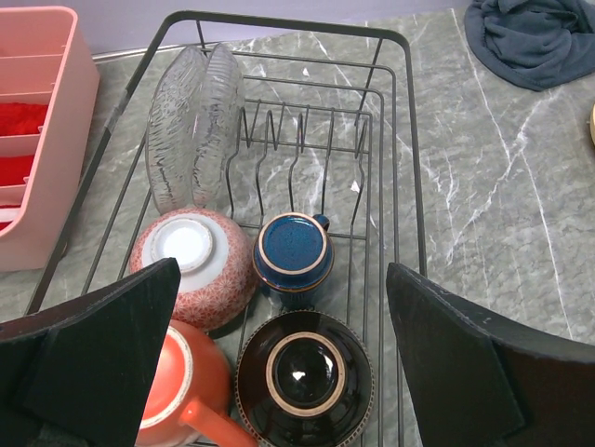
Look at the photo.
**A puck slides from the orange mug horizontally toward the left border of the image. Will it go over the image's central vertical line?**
no

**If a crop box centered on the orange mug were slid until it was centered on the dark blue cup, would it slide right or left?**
right

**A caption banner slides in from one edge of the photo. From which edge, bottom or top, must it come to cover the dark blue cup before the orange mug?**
top

